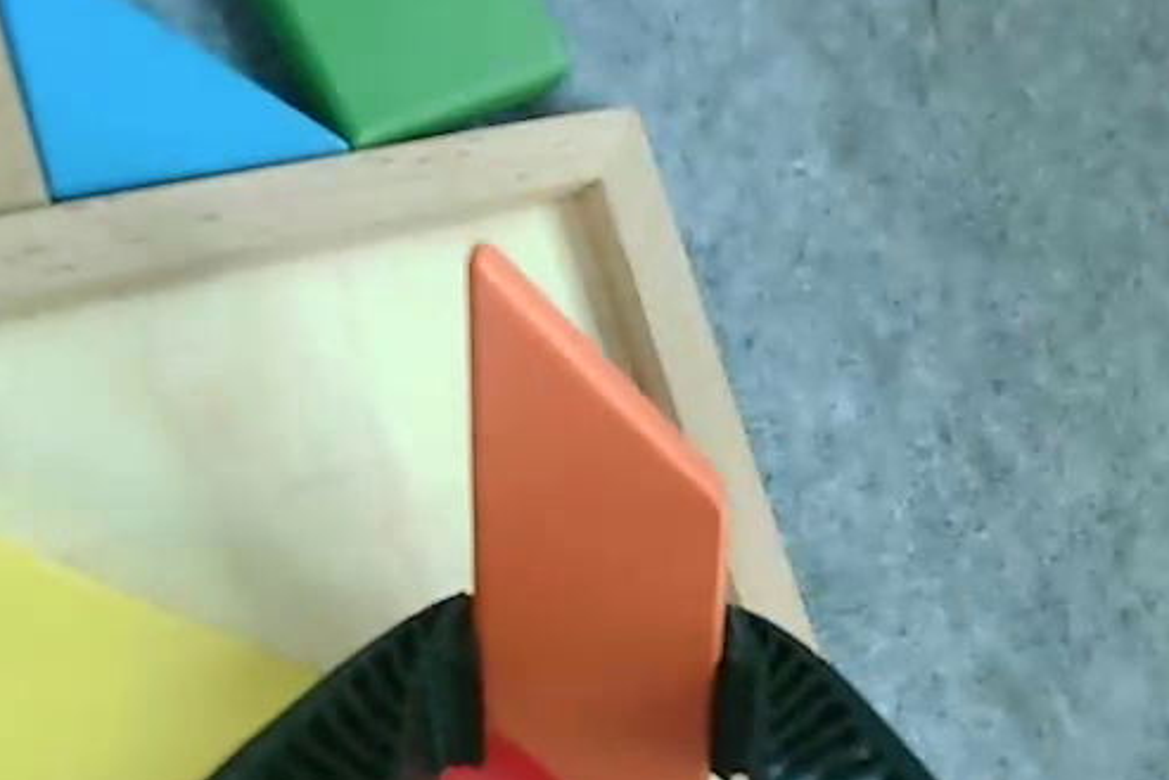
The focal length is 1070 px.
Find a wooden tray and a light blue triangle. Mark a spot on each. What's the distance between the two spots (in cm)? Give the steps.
Wooden tray: at (193, 387), depth ≈ 12.4 cm
Light blue triangle: at (133, 107), depth ≈ 11.9 cm
Difference in the image plane ≈ 3.1 cm
Depth difference = 12.4 − 11.9 = 0.5 cm
Distance = √(difference in the image plane² + depth difference²) = √(3.1² + 0.5²) = 3.1 cm
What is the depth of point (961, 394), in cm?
17.8
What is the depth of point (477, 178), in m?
0.14
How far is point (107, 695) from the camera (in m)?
0.11
